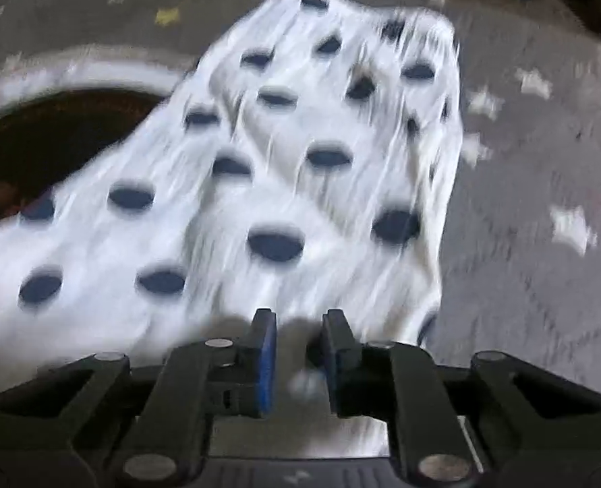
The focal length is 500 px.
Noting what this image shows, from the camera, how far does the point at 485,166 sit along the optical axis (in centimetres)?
24.9

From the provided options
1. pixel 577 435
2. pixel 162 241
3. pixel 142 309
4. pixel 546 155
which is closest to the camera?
pixel 577 435

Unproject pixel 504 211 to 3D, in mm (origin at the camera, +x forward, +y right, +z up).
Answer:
(230, 100, 15)

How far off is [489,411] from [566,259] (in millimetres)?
169

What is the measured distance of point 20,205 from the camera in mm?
244

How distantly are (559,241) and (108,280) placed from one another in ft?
0.67

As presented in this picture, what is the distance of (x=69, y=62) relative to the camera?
0.33 meters

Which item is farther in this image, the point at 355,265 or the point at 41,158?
the point at 41,158

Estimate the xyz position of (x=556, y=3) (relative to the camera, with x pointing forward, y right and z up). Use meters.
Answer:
(1.757, 1.105, 1.006)

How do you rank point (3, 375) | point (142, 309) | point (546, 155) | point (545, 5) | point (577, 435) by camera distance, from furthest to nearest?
point (545, 5)
point (546, 155)
point (142, 309)
point (3, 375)
point (577, 435)

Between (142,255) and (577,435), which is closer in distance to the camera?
(577,435)

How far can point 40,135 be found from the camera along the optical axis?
27.9cm

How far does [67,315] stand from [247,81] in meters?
0.17

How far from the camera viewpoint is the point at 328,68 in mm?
285

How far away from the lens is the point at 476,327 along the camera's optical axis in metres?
0.19

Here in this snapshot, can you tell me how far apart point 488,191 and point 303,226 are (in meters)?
0.10

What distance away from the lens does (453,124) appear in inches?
9.64

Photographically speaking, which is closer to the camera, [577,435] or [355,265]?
[577,435]

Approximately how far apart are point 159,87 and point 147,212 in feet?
0.39

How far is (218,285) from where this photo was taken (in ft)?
0.61

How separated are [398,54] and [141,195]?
0.553 ft

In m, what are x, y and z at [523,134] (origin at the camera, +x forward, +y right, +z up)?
(0.265, 0.130, 0.061)

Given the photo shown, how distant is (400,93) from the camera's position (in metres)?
0.26
